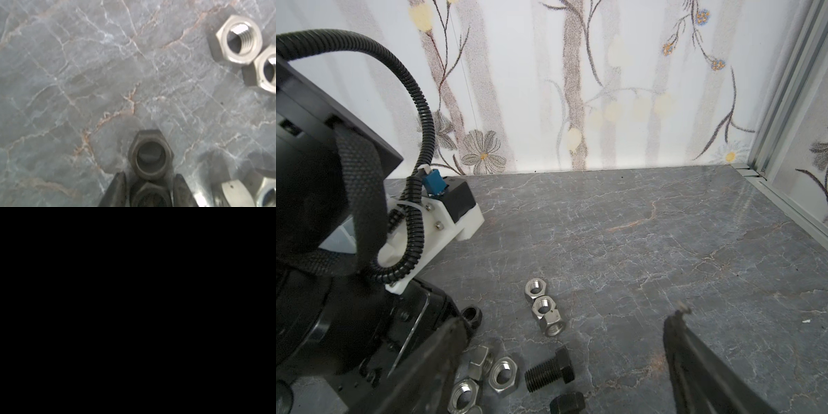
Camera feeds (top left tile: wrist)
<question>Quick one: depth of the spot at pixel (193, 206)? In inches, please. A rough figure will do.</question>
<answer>approx. 3 in</answer>
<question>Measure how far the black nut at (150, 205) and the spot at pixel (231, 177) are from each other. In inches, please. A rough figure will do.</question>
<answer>approx. 2 in</answer>
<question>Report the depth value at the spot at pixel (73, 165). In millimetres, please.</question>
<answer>approx. 99 mm</answer>
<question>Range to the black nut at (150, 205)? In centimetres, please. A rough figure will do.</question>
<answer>approx. 9 cm</answer>
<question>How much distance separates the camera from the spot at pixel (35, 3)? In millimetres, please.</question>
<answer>approx. 90 mm</answer>
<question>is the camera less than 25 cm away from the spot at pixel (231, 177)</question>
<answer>yes</answer>
